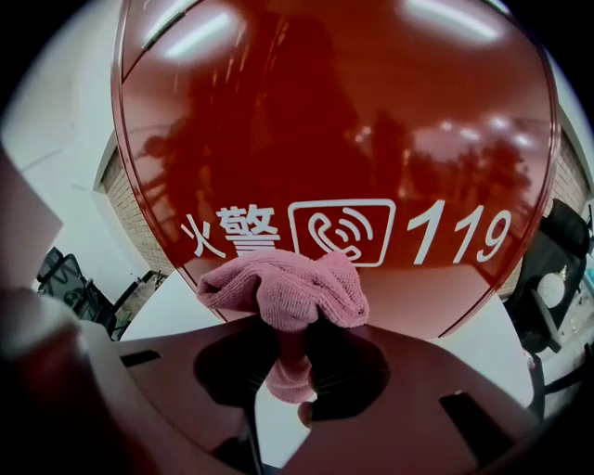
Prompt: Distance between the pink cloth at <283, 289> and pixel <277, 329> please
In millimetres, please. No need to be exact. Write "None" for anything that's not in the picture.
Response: 30 millimetres

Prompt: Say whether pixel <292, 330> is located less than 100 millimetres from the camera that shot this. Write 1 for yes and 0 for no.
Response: 1

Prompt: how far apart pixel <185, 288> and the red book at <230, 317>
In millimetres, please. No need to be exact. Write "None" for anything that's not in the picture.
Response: None

